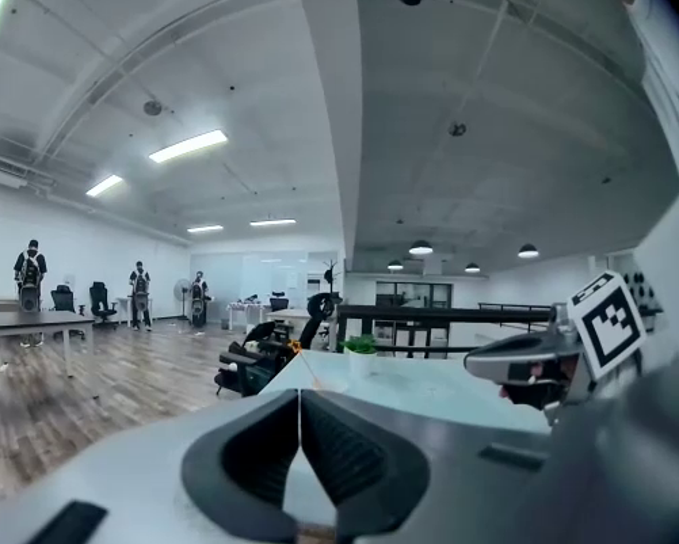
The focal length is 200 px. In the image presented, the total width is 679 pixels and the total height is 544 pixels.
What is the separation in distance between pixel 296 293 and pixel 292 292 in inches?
4.67

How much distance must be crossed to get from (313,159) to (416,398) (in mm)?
4157

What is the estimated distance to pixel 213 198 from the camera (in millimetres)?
4581

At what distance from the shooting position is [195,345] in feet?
9.979

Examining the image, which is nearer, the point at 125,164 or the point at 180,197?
the point at 125,164

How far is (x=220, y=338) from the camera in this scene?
3737mm

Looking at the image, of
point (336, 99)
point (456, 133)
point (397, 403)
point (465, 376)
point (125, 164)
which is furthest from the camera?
point (125, 164)

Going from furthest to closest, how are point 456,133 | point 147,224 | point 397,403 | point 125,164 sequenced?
point 147,224 > point 125,164 > point 456,133 > point 397,403

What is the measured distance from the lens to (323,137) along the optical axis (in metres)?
3.183

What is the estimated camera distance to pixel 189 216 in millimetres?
5045

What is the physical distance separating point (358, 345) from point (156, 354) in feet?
10.908

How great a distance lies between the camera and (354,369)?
0.753 metres

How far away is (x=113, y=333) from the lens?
8.520 ft

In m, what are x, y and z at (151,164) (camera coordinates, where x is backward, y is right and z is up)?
(-2.772, -3.577, 2.258)

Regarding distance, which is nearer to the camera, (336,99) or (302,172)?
(336,99)

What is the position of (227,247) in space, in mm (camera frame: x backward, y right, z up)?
(-5339, -3224, 761)

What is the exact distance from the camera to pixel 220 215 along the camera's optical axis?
5381 mm

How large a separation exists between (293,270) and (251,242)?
4.946ft

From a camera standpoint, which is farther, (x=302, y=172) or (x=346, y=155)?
(x=302, y=172)

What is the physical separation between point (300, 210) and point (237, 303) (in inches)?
124.43

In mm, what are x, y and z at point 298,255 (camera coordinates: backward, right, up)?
(-5666, -1132, 469)

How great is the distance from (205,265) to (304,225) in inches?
124.13

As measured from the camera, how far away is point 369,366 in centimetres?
74.3
